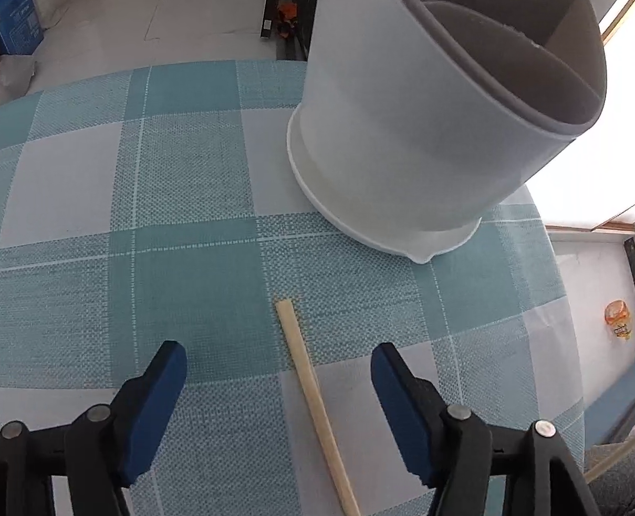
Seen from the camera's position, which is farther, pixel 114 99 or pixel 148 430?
pixel 114 99

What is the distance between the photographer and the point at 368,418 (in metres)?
0.127

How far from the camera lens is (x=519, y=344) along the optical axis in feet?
0.526

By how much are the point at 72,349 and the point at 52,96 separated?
17.3cm

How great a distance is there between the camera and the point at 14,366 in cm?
9.1

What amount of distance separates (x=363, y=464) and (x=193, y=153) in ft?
0.558

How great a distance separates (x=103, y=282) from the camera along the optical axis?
4.66 inches

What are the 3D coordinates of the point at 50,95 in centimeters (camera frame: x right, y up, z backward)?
(-17.5, 11.5, -14.2)

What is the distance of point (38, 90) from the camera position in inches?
23.04

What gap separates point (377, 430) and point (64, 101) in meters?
0.262

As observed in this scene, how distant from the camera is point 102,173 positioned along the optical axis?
136mm

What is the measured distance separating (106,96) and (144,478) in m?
0.212

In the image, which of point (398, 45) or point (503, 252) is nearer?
point (398, 45)

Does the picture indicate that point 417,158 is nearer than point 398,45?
No

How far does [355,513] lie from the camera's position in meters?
0.107

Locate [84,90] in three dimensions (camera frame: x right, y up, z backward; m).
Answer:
(-0.148, 0.114, -0.150)

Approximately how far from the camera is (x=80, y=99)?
0.484 ft

